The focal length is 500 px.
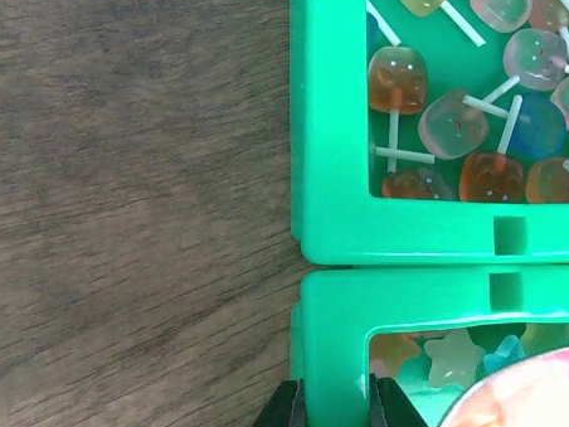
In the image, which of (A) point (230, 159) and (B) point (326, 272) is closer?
(B) point (326, 272)

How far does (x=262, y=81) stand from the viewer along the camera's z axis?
162 millimetres

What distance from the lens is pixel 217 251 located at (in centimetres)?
15.3

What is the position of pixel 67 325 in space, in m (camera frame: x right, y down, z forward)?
(-0.061, 0.032, 0.145)

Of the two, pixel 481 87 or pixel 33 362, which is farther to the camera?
pixel 481 87

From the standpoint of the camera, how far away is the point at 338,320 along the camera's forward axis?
0.259ft

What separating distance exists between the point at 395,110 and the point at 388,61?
1.6 cm

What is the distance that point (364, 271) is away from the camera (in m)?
0.08

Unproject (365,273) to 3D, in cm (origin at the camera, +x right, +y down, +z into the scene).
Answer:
(1.3, 1.0, 8.0)

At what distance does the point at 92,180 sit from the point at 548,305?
0.414ft

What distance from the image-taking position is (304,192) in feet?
0.26

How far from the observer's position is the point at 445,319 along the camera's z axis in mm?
80

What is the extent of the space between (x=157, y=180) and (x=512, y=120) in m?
0.12

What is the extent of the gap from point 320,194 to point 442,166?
9.5 centimetres

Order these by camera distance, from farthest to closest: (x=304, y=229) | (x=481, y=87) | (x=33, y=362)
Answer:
(x=481, y=87)
(x=33, y=362)
(x=304, y=229)

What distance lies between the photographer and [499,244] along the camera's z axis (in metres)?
0.08

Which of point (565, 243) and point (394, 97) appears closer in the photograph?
point (565, 243)

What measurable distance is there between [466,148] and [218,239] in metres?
0.09

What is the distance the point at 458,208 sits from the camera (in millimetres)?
80

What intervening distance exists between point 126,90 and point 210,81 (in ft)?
0.08

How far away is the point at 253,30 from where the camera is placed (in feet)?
0.54

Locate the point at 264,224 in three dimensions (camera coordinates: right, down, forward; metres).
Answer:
(-0.006, 0.004, 0.156)

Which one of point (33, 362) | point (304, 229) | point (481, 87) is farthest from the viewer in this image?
point (481, 87)
